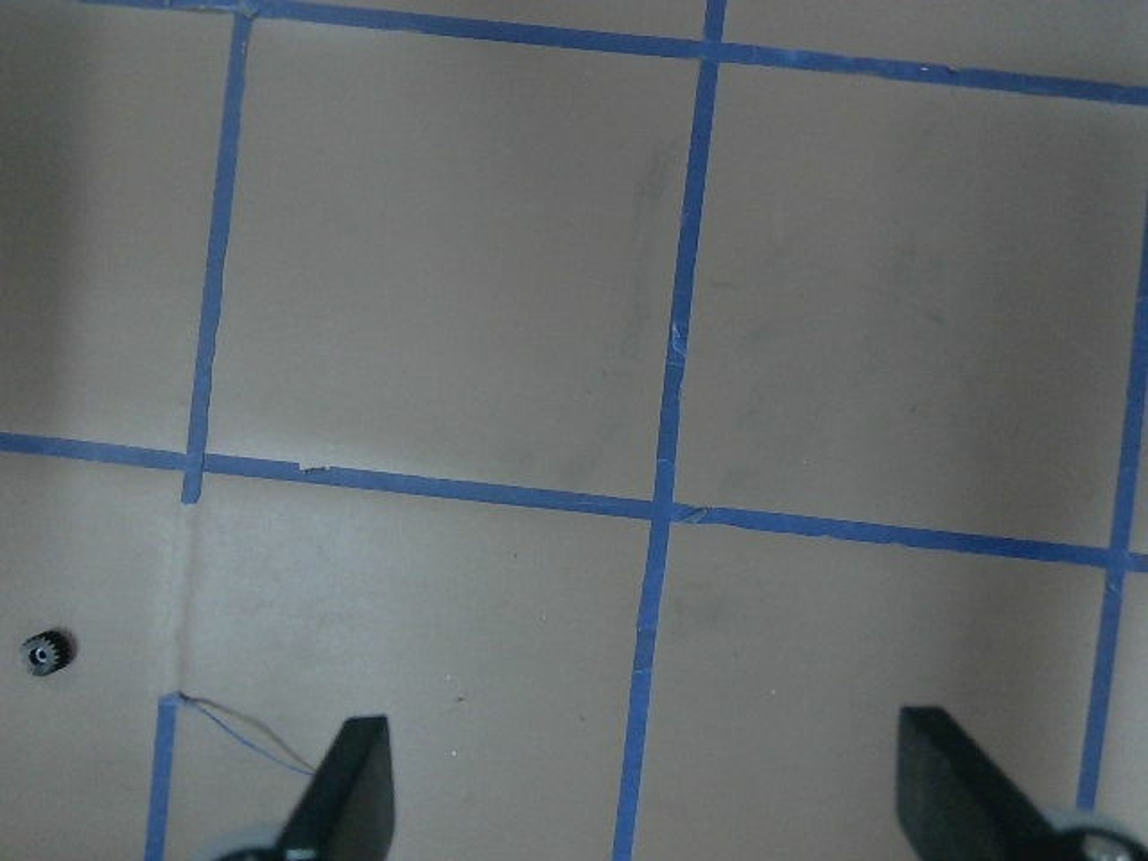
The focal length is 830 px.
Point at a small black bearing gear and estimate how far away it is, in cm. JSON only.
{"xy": [45, 653], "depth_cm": 43.7}
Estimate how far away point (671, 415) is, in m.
0.43
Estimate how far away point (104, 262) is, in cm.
43.2
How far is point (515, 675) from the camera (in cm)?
43.6
